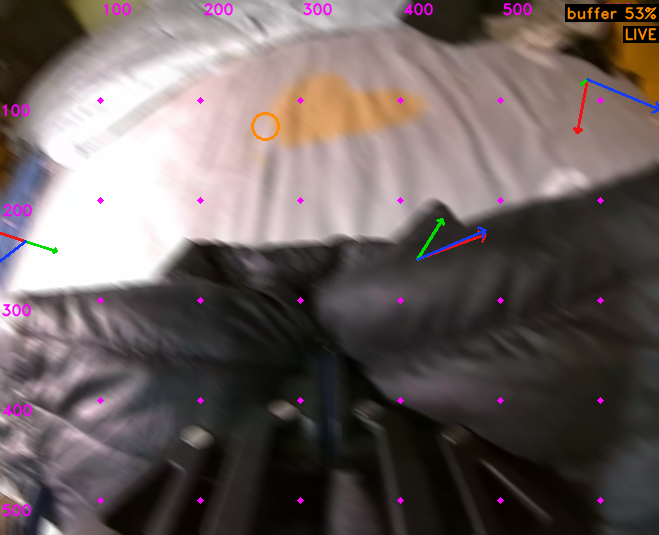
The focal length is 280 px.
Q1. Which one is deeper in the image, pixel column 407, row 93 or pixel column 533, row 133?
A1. Pixel column 407, row 93 sits farther back.

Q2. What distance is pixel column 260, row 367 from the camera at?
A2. Somewhere near 12 cm.

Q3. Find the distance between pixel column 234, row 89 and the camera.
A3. Looks like 29 cm.

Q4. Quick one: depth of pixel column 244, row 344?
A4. 12 cm, roughly.

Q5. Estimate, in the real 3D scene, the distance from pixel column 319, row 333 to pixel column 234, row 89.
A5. 32 cm or so.

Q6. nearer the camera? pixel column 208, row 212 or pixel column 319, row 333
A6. Pixel column 319, row 333 is closest.

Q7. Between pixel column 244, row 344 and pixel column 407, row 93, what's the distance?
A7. About 24 cm, straight-line.

